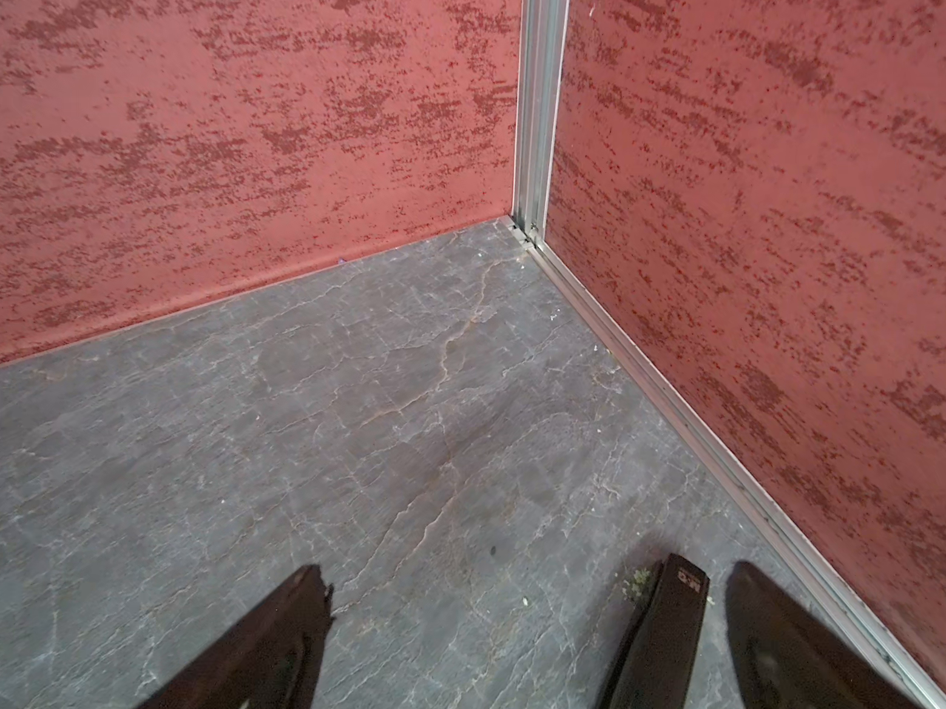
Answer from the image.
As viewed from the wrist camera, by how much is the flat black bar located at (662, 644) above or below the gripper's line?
13.9 centimeters down

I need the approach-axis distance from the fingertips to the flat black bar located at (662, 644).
7.0 centimeters

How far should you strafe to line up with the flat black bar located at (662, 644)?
7.5 centimeters to the right

